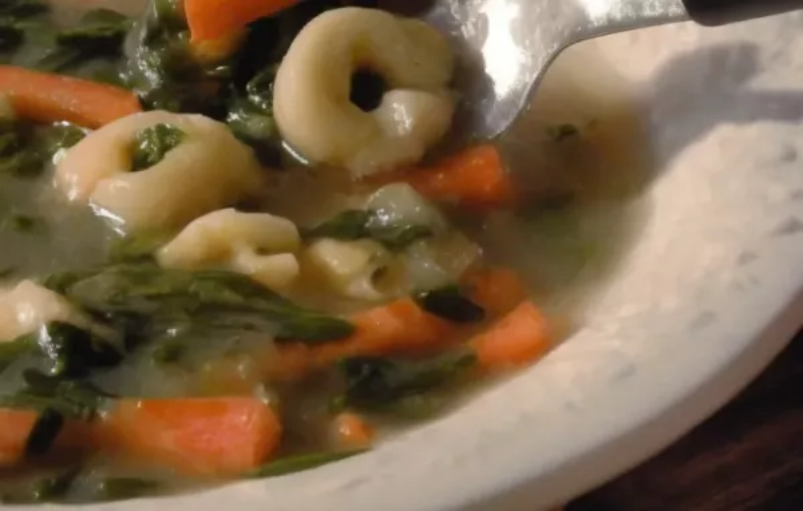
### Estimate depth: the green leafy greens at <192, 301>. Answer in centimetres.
21.0

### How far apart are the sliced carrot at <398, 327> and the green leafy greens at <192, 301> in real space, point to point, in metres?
0.026

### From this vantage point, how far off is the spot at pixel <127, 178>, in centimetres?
22.5

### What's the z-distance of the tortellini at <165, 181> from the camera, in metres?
0.224

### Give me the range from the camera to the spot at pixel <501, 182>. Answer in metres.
0.227

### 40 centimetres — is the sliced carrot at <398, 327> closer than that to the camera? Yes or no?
yes

